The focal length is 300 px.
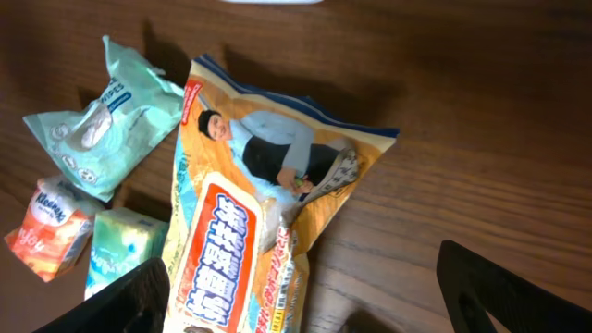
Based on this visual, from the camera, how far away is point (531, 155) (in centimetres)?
16.6

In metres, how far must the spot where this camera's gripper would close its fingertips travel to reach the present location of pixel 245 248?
0.07

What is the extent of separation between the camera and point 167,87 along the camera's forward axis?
203mm

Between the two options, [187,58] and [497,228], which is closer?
[497,228]

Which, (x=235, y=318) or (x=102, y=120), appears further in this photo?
(x=102, y=120)

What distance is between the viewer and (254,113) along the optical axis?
0.523 ft

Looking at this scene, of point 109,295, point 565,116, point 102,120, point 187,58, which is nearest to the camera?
point 109,295

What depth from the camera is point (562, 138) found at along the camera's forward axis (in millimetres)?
161

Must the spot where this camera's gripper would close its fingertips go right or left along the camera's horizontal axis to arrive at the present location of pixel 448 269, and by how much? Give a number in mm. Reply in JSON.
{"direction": "right", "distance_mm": 47}

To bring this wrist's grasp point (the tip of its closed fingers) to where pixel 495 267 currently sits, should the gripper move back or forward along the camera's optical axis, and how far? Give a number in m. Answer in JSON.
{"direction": "back", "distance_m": 0.021}

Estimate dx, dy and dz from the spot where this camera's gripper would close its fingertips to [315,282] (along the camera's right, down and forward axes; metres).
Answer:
(0.016, 0.045, 0.110)

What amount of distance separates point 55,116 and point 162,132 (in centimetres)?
8.4

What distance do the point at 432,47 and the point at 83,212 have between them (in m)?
0.27

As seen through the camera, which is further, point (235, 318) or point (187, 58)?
point (187, 58)

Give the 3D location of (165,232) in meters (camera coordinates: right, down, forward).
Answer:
(-0.095, 0.050, 0.222)

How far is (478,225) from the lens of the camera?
175 millimetres

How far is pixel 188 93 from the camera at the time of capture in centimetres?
17.8

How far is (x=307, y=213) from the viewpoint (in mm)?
154

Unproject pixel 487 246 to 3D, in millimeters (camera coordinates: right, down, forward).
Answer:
(113, 48, 174)

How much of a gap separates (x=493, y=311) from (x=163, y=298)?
0.09 meters

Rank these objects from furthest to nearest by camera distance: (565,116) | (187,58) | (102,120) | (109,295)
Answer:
(187,58)
(102,120)
(565,116)
(109,295)

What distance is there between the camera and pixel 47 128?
220 millimetres

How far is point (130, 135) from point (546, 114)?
0.25 meters

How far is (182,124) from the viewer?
0.18 meters

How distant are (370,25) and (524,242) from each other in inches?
6.16

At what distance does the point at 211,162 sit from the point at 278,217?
0.06 m

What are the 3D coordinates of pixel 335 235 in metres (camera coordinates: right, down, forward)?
(0.028, 0.046, 0.199)
